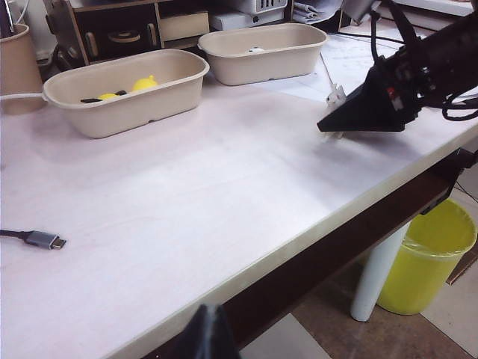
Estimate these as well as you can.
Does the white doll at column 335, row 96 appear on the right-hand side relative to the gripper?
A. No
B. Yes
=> B
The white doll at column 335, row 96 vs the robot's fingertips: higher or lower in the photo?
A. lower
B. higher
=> B
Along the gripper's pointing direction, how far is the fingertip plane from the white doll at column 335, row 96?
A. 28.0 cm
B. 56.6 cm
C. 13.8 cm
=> A
